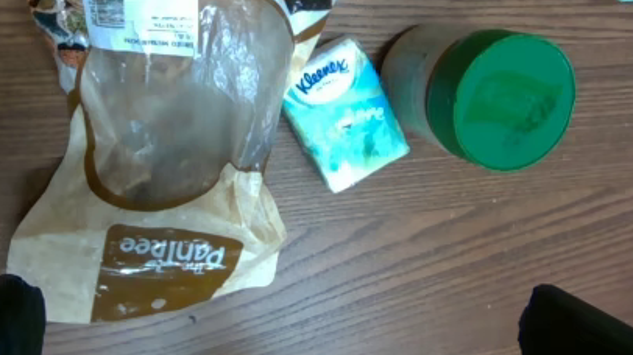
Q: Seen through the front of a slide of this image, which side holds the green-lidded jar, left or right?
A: right
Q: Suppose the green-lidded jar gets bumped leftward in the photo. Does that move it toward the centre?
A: yes
